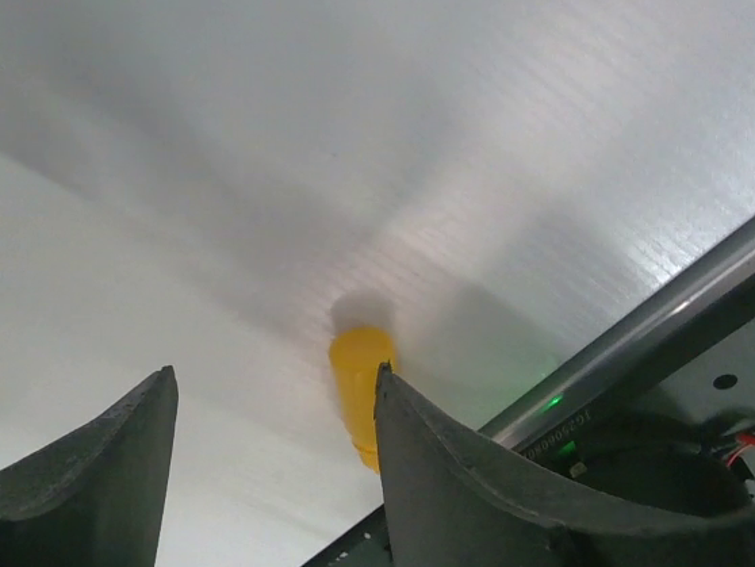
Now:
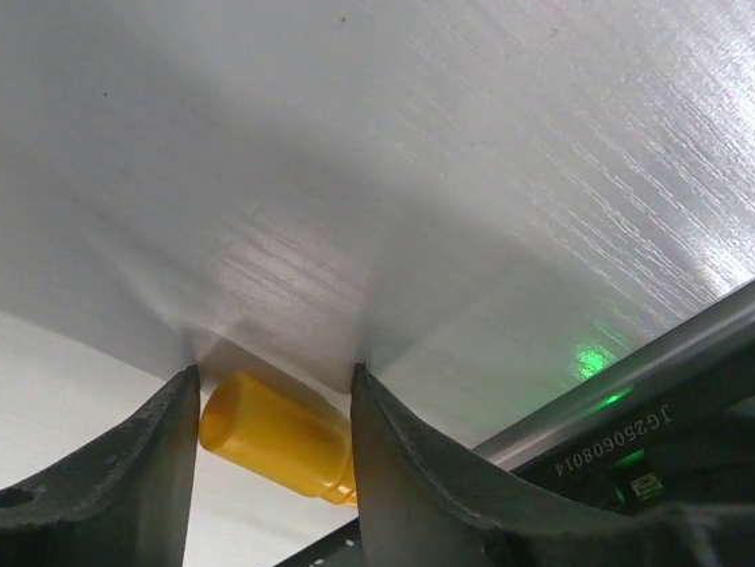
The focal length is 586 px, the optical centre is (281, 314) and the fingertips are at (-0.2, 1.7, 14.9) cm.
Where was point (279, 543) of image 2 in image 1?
[307, 537]
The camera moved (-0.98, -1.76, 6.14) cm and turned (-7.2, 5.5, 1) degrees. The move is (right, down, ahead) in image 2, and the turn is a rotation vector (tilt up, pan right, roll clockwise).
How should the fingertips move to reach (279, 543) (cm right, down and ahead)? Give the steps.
Match in image 1: (307, 537)
Lens distortion: small
Corrected for the turn = (307, 537) rotated by (7.2, -5.5, -1) degrees = (254, 456)
Disparity in y = 456 - 543 = -87 px
Pixels from centre = 456 - 314 = 142 px
Depth = (focal length * move down - pixels from centre * move ahead) / disparity = (586 * (-1.76) - 142 * 6.14) / (-87) = (-1031.36 - 871.88) / (-87) = -1903.24 / (-87) = 21.9 cm
Right of the camera = (x - centre x) * depth / focal length = (279 - 281) * 21.9 / 586 = -0.1 cm
Down from the camera = (y - centre y) * depth / focal length = (543 - 314) * 21.9 / 586 = 8.6 cm
From the fingertips = (right, down, depth) - fingertips = (-0.1, 8.6, 21.9) - (-0.2, 1.7, 14.9) = (0.1, 6.9, 7.0) cm
Would closing now pinch that exact spot? no
